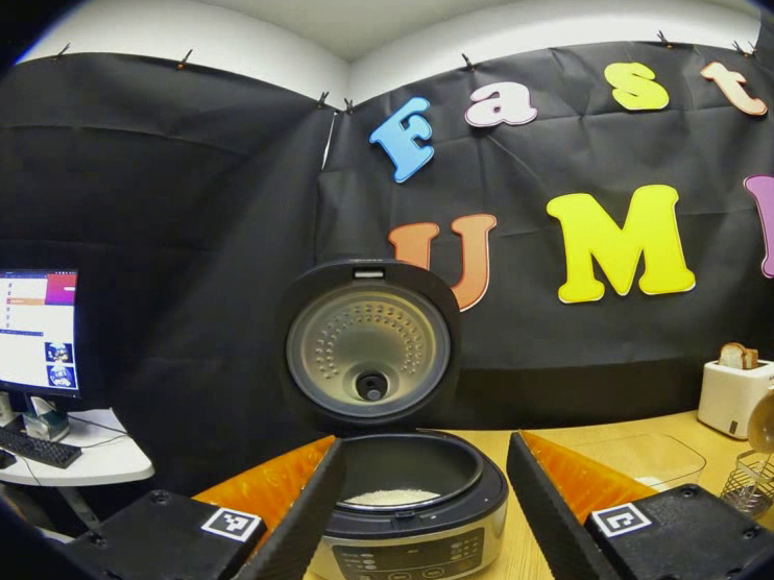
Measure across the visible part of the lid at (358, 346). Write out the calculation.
Real size ≈ 20.9 cm
Endpoints: (279, 346), (458, 346)
Apparent size = 458 - 279 = 179 px
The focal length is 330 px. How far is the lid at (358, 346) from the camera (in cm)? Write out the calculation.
Distance from the camera = focal length × real size / apparent size = 330 × 20.9 / 179 = 38.5 cm
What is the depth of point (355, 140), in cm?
105.0
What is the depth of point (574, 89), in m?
0.684
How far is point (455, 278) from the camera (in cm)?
84.2
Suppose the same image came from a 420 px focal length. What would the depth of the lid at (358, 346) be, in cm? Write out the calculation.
Distance from the camera = focal length × real size / apparent size = 420 × 20.9 / 179 = 49.0 cm
